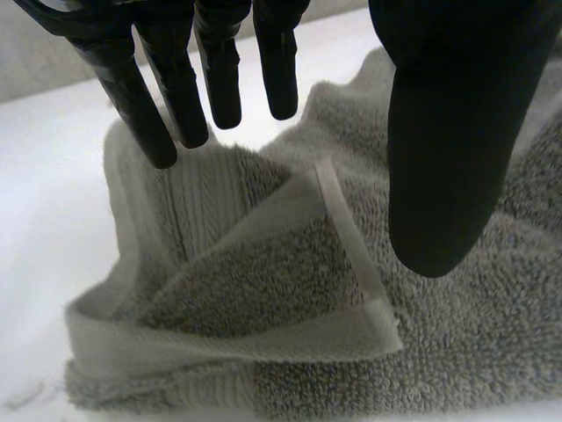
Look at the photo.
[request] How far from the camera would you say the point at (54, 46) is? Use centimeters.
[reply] Its depth is about 55.0 cm.
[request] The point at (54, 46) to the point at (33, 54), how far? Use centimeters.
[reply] It comes to 3.6 cm.
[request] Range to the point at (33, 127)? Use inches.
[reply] Approximately 18.5 in.
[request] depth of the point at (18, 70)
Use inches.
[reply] Roughly 21.8 in from the viewpoint.
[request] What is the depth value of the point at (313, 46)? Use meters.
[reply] The point at (313, 46) sits about 0.552 m away.
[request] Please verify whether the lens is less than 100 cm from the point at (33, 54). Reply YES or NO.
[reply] YES
